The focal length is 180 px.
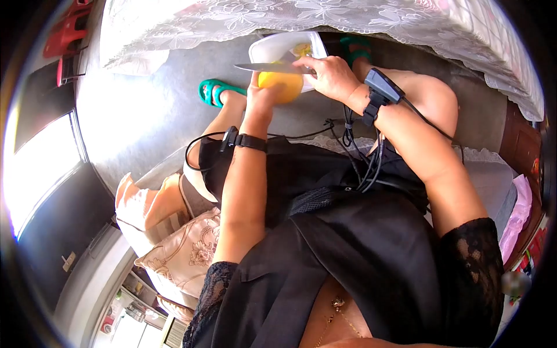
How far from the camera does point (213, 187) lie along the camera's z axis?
0.361 metres

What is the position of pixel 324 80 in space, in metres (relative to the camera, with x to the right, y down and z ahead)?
(0.077, -0.169, 0.289)

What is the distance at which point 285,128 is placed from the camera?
0.800m

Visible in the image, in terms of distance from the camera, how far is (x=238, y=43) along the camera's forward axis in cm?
61.9

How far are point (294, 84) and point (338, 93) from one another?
12.1 centimetres

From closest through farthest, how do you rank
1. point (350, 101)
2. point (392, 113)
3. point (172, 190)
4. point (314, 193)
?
point (392, 113)
point (350, 101)
point (314, 193)
point (172, 190)

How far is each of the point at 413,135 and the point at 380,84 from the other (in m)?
0.100

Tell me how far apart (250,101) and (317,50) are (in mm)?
271

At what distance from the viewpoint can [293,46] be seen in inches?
20.19

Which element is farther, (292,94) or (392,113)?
(292,94)

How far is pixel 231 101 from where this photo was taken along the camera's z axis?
0.620 m

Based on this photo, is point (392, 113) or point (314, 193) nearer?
point (392, 113)

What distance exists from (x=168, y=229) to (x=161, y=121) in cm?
73.9

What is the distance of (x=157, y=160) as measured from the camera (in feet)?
3.384

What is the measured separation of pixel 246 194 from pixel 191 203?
292mm

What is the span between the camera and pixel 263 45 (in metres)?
0.447

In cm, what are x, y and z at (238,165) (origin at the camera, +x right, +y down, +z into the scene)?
(-8.7, -1.4, 34.5)

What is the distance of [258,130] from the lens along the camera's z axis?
0.358 metres

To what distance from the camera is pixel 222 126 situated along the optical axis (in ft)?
1.622

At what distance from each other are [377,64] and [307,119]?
415 millimetres

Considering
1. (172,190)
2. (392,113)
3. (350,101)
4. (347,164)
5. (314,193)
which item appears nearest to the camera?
(392,113)

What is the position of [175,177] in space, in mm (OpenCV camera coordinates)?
(-331, 16, 482)

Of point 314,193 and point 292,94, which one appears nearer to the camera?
point 314,193
